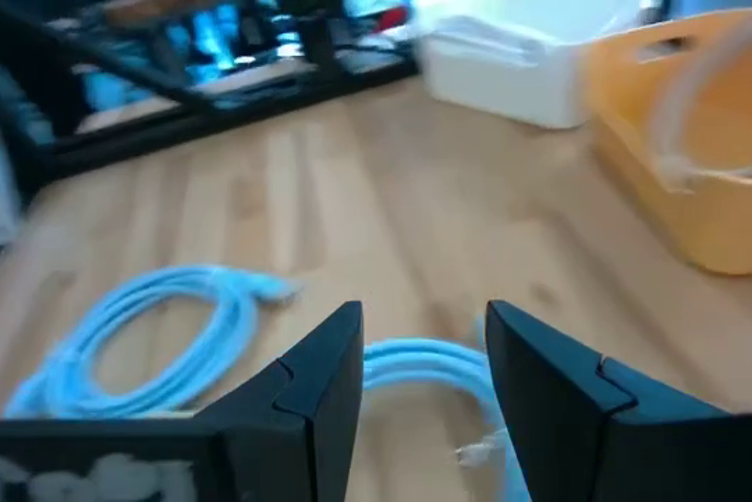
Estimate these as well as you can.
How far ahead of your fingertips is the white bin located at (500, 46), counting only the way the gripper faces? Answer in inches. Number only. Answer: 13.4
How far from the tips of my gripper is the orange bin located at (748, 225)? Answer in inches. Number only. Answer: 8.5
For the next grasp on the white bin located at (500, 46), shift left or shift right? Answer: right
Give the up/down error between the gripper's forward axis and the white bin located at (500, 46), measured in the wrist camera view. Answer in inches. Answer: up 3.3
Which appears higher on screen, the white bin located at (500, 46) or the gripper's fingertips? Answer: the white bin located at (500, 46)
